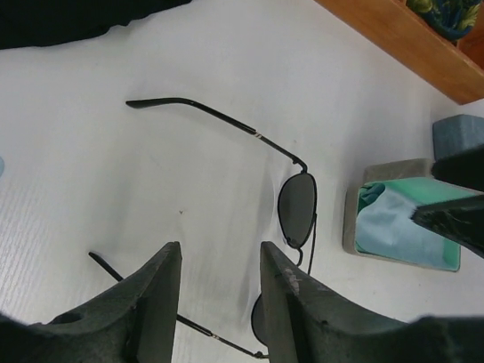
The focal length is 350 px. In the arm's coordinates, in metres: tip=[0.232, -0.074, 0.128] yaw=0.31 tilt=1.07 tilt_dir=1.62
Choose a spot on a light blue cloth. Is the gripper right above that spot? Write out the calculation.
Light blue cloth: at (385, 229)
Spot straight below the gripper: (150, 251)
Gap right in the picture ~ 0.235 m
Gap up in the picture ~ 0.020 m
Picture right, in the arm's axes = (cos(yaw), sin(yaw)) = (cos(0.31), sin(0.31)) = (0.952, 0.305)
Picture up, in the arm's axes = (-sin(yaw), cos(yaw)) = (-0.305, 0.952)
Move = gap right * picture right + gap up * picture up = 0.235 * (0.952, 0.305) + 0.020 * (-0.305, 0.952) = (0.218, 0.091) m
New position = tip + move = (0.232, -0.074) + (0.218, 0.091) = (0.450, 0.017) m
Distance to move = sqrt(0.218**2 + 0.091**2) = 0.236 m
Lined up (within 0.02 m)? 0.236 >= 0.02, so no
